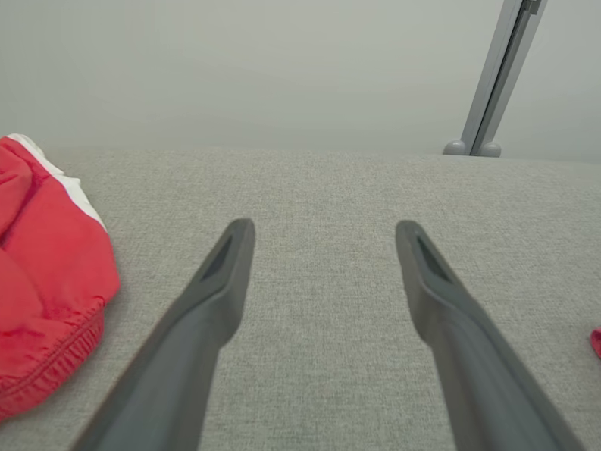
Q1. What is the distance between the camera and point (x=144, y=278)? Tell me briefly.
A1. 0.252 m, roughly.

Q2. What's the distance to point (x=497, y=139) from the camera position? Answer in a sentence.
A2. It's 0.666 m away.

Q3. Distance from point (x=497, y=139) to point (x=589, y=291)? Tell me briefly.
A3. Looks like 0.512 m.

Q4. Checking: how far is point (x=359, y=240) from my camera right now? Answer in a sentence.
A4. The camera is 0.274 m from point (x=359, y=240).

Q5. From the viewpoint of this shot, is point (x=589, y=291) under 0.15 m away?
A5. No

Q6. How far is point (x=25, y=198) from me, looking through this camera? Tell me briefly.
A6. Approximately 0.292 m.

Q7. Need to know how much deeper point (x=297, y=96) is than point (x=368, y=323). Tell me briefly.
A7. Roughly 0.421 m.

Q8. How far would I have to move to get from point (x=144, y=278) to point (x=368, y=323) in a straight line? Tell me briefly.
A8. approx 0.146 m

